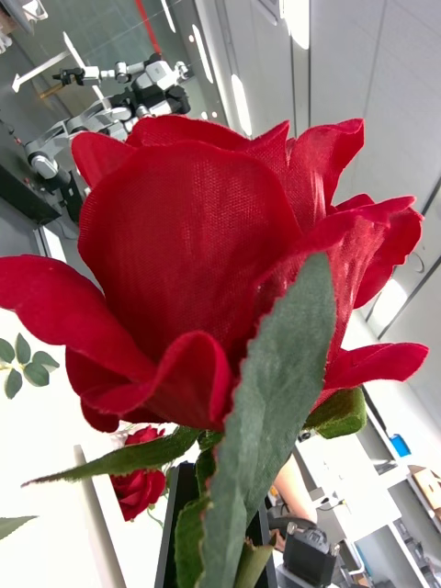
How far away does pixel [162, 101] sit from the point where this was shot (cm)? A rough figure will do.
252 centimeters

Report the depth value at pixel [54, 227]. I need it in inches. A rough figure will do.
120 inches

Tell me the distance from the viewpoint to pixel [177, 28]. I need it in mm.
5420 millimeters

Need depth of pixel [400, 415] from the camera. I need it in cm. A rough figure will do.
487 centimeters

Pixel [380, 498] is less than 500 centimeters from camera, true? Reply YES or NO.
YES

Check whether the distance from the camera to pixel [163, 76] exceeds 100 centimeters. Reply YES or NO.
YES

